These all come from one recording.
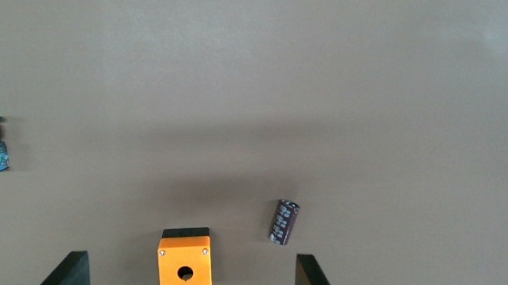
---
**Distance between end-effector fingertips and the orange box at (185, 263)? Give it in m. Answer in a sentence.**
I'd put it at 0.347 metres.

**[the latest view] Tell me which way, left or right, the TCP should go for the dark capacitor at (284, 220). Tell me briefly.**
The dark capacitor at (284, 220)? right.

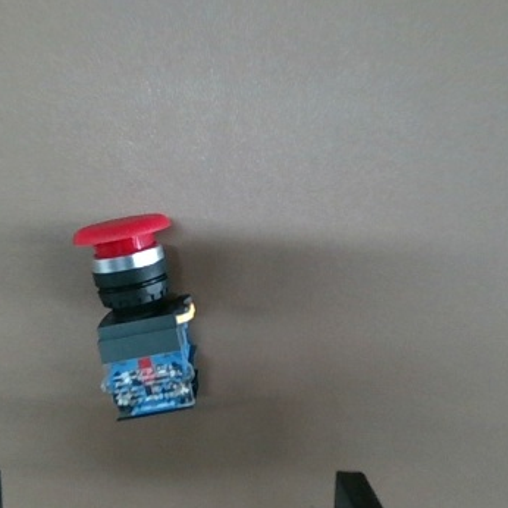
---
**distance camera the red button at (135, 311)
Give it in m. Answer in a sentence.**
That's 0.227 metres.

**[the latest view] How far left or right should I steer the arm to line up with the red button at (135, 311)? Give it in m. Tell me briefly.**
Should be 0.018 metres left.

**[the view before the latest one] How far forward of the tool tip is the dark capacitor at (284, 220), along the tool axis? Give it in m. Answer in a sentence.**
The dark capacitor at (284, 220) is 0.348 metres ahead.

